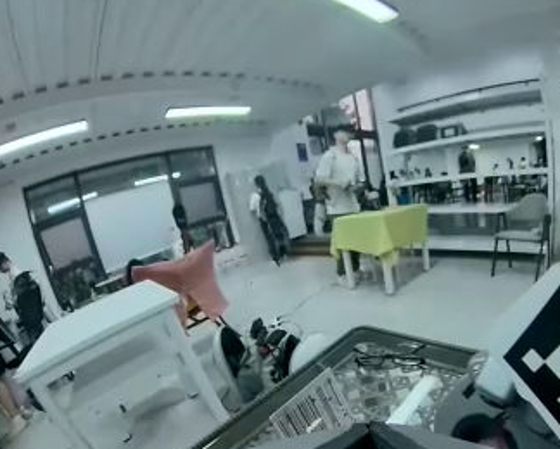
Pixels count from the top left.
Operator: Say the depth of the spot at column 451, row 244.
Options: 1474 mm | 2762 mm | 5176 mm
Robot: 2762 mm
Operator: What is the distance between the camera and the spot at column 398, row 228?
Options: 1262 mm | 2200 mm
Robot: 2200 mm
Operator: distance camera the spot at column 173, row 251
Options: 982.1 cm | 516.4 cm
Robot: 516.4 cm
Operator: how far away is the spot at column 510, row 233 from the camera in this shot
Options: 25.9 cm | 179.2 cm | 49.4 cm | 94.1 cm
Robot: 179.2 cm
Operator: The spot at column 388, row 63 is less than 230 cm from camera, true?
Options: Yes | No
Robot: No
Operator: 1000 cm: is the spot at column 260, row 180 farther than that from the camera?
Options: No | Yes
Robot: No
